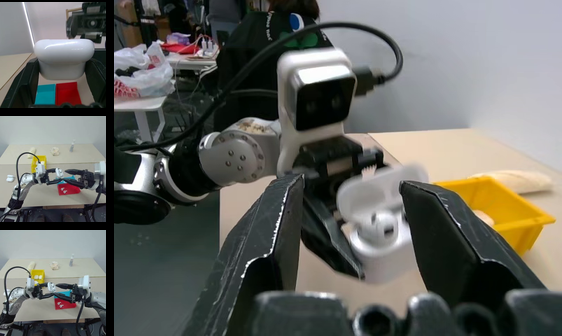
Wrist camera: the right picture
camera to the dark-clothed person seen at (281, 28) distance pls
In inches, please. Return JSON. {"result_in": 38}
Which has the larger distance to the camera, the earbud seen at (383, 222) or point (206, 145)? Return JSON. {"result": "point (206, 145)"}
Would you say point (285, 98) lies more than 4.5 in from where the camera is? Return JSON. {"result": true}
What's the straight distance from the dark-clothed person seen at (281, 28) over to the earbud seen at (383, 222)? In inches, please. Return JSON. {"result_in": 40}
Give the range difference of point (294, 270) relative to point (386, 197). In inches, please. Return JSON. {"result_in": -2}
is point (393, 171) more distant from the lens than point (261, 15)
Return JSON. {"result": false}
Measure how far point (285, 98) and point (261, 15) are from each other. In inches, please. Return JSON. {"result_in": 37}
